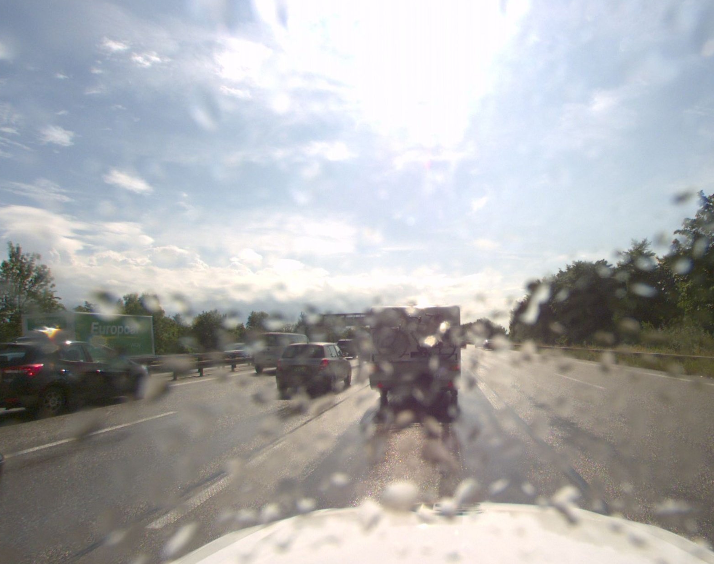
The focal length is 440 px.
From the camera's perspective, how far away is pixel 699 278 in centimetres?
1873

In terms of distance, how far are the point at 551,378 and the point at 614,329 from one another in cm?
2170

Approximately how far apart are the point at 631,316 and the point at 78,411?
33804 mm

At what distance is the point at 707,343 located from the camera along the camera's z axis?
62.2ft

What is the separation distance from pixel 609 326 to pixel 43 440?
117 feet

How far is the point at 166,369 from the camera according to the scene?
18848 millimetres

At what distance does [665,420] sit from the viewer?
269 inches

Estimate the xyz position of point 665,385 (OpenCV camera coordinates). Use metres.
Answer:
(9.80, 3.17, 12.21)

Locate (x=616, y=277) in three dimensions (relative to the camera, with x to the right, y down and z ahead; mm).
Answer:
(23106, -595, 35868)

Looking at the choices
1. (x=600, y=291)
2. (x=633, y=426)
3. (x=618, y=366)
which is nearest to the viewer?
(x=633, y=426)

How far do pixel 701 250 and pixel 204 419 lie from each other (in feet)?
76.1

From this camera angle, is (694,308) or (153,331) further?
(153,331)

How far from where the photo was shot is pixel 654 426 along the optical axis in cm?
643

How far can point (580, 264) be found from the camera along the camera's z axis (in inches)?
1528

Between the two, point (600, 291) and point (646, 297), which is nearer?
point (646, 297)

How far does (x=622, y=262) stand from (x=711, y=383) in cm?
2580

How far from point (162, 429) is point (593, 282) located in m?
39.1

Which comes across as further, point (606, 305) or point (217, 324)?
point (217, 324)

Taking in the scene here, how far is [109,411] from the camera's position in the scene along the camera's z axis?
10.8 metres

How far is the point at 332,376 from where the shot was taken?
13167mm

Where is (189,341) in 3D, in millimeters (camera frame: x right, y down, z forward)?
(-23775, 9080, 70234)

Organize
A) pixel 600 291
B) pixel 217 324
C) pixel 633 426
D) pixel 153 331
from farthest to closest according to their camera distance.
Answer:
pixel 217 324 > pixel 600 291 > pixel 153 331 > pixel 633 426

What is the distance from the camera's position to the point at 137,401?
12682 millimetres
